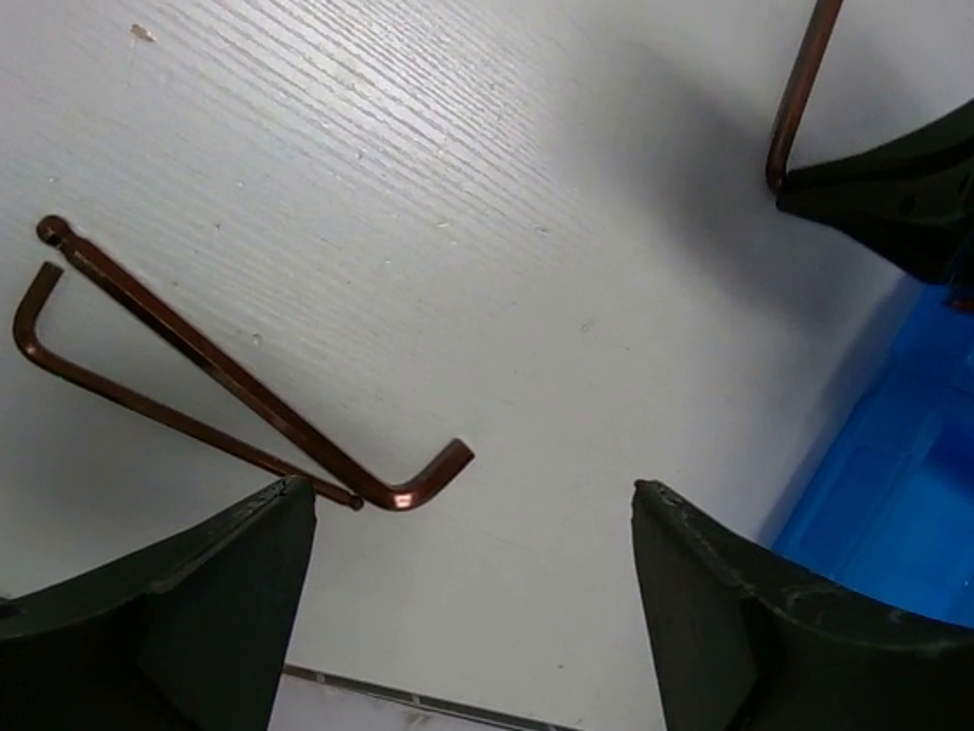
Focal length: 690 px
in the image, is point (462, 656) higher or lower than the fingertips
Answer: lower
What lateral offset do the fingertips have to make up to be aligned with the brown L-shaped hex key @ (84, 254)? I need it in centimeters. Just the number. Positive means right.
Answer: -13.4
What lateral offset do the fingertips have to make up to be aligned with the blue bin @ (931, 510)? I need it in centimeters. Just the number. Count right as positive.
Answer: 29.7
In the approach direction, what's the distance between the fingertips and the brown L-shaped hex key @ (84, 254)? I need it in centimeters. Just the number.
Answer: 10.4
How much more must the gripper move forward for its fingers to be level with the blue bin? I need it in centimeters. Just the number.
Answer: 16.0
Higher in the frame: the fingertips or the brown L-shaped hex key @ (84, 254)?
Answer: the brown L-shaped hex key @ (84, 254)
